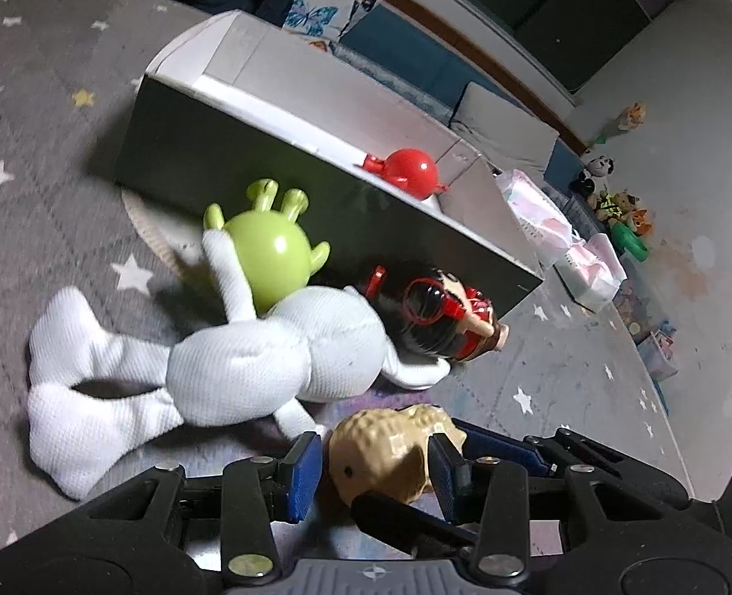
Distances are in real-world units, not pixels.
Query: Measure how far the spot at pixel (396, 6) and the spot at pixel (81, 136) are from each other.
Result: Best guess: 2.16 m.
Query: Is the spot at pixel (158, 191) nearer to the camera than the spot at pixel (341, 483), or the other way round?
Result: The spot at pixel (341, 483) is in front.
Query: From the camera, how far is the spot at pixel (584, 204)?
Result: About 2.27 m.
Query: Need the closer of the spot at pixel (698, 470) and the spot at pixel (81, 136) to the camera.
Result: Closer: the spot at pixel (81, 136)
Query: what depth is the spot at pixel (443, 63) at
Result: Roughly 1.79 m.
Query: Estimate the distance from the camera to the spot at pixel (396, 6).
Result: Close to 1.83 m.
